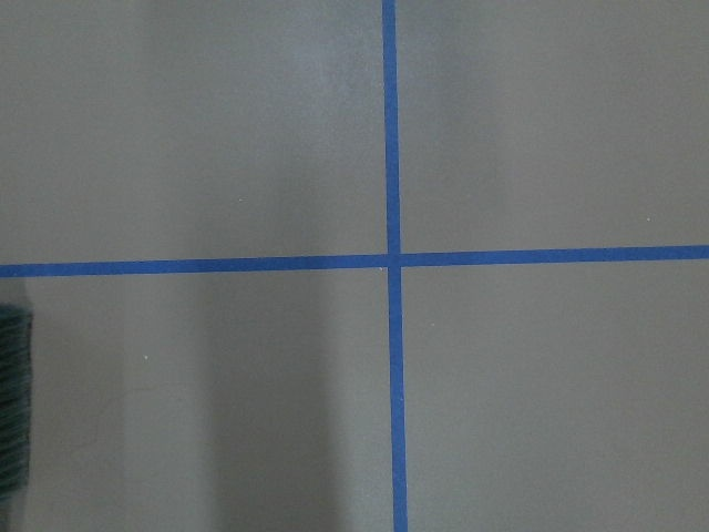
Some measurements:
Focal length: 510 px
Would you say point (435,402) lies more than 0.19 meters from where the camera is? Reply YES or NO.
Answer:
YES.
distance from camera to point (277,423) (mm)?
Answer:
Approx. 383 millimeters.
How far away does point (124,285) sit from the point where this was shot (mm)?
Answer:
Approx. 393 millimeters.
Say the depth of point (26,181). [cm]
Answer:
Approx. 39.9 centimeters.
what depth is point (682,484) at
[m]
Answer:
Approx. 0.367 meters.
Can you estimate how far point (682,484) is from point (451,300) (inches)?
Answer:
Approx. 8.3 inches.
